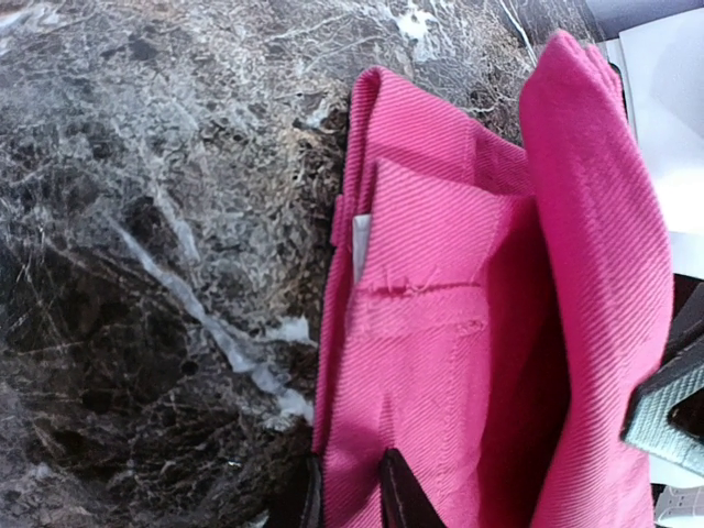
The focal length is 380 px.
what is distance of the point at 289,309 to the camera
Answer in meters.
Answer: 0.090 m
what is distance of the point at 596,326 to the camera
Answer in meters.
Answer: 0.070 m
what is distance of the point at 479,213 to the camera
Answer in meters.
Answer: 0.099 m
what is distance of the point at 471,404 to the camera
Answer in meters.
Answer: 0.111 m
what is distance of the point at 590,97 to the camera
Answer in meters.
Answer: 0.078 m
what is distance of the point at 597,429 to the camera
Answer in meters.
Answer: 0.069 m
